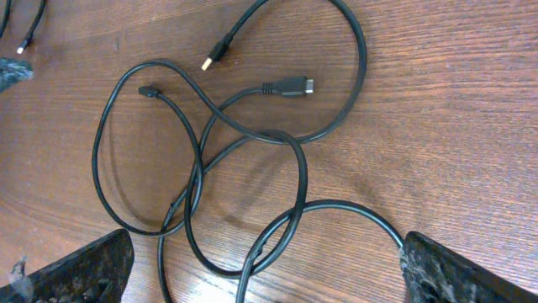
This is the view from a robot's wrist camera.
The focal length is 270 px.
Q: If the hand keeps moving straight where it points, how far until the fingertips are level with the small plug located at (294, 87)?
(A) 222 mm
(B) 142 mm
A: B
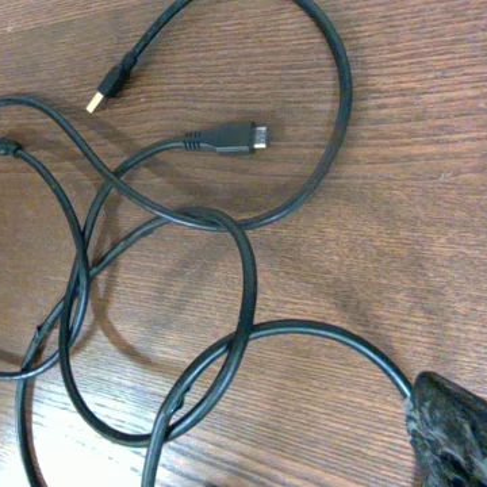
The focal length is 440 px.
Q: If the hand keeps moving straight where it points, how far until the fingertips are level with the small plug located at (232, 140)?
(A) 144 mm
(B) 49 mm
(C) 247 mm
(D) 84 mm
A: A
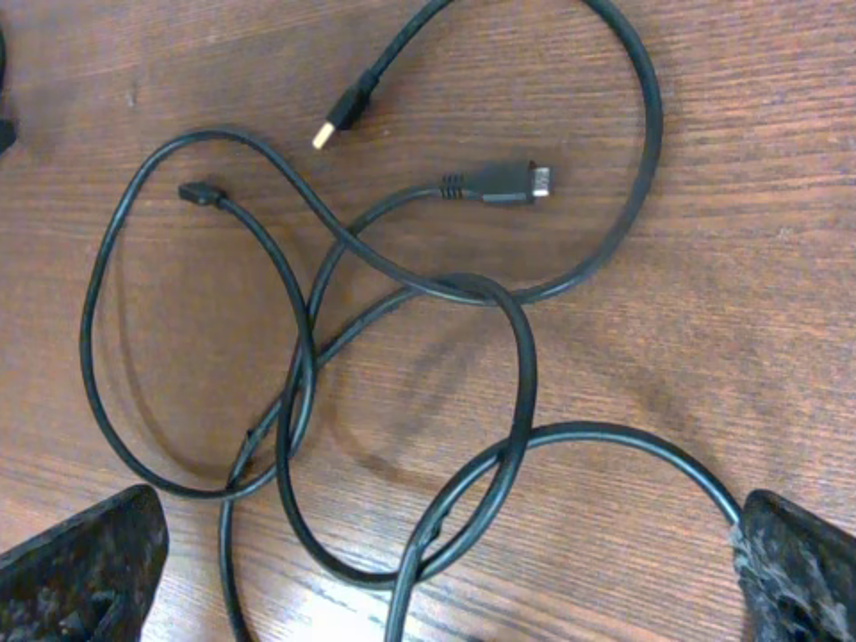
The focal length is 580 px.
Q: If the hand keeps moving straight where it points, how far until the fingertips are level with the small plug located at (198, 193)?
(A) 222 mm
(B) 472 mm
A: A
